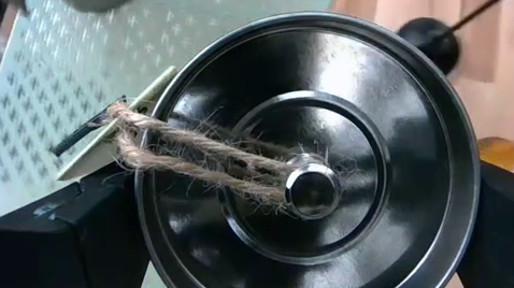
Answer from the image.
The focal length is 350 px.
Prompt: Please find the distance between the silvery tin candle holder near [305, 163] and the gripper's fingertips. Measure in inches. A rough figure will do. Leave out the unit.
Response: 1

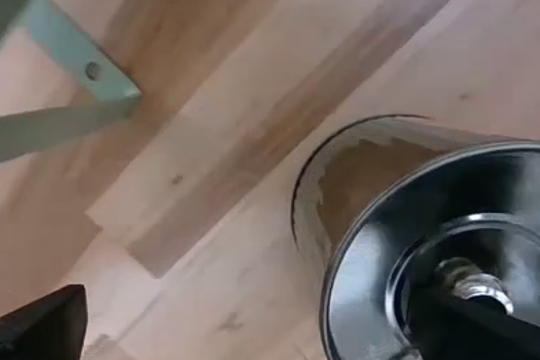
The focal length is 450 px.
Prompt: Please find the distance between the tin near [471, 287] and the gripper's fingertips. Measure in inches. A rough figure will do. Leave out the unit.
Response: 2

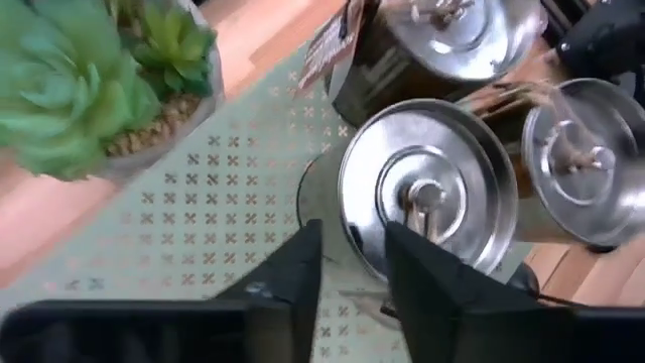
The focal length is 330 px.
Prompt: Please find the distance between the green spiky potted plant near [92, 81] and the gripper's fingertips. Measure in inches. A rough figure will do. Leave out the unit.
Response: 6

